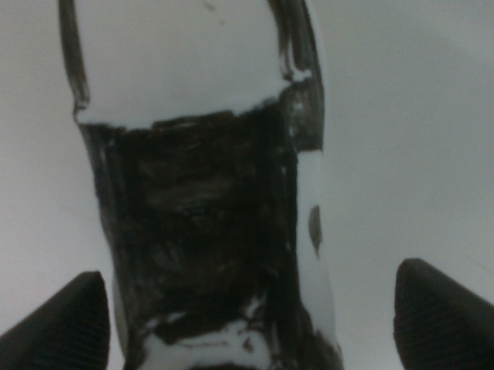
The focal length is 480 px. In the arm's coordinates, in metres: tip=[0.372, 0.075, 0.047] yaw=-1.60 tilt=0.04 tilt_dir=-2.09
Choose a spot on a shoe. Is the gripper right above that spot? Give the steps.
Shoe: pixel (208, 191)
Spot straight below the gripper: (249, 254)
Offset right in the image ≈ -0.009 m
Offset up in the image ≈ 0.042 m
Image right, in the arm's axes = (cos(yaw), sin(yaw)) = (cos(-1.60), sin(-1.60)) = (-0.029, -1.000)
Image up, in the arm's axes = (-sin(yaw), cos(yaw)) = (1.000, -0.029)
Move = offset right × image right + offset up × image up = -0.009 × (-0.029, -1.000) + 0.042 × (1.000, -0.029) = (0.042, 0.008) m
Goal = tip + move = (0.372, 0.075) + (0.042, 0.008) = (0.414, 0.083) m
Distance to move = √(0.042² + 0.008²) = 0.043 m
Lined up (within 0.02 m)? 0.043 ≥ 0.02, so no
